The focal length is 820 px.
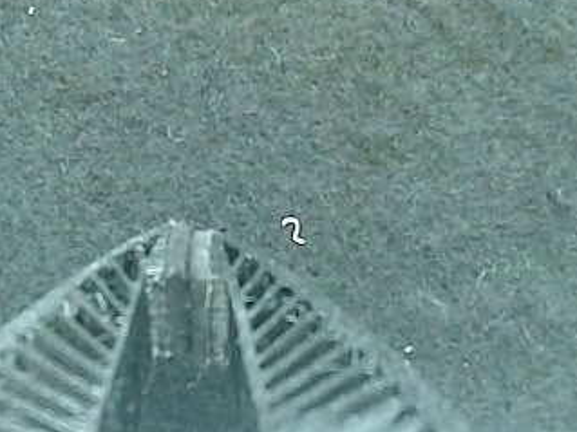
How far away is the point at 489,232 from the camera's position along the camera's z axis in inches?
6.11

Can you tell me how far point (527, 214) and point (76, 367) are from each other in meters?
0.089

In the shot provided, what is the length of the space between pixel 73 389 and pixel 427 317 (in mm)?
76

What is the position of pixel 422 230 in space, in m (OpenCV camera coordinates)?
(0.025, 0.002, 0.156)

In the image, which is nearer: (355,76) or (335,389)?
(335,389)

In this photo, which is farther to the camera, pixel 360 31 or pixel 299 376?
pixel 360 31

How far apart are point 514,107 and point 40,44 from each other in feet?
0.306

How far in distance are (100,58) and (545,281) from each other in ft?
0.307

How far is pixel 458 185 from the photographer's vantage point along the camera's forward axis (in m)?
0.156

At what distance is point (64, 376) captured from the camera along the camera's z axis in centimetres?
10.0

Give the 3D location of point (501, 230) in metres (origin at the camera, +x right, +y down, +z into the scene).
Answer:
(0.039, 0.002, 0.155)

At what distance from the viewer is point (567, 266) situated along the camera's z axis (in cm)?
15.4

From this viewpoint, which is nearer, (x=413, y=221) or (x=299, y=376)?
(x=299, y=376)

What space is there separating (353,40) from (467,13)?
0.87 inches

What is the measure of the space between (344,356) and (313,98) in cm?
6.6

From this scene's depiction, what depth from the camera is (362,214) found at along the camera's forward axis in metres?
0.156

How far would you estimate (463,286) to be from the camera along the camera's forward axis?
155 mm

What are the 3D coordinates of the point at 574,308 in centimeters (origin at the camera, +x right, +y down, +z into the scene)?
(5.0, 1.6, 15.4)

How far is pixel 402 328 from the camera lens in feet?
0.508

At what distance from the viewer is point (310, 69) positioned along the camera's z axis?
0.158 meters

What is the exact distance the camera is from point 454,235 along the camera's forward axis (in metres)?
0.155
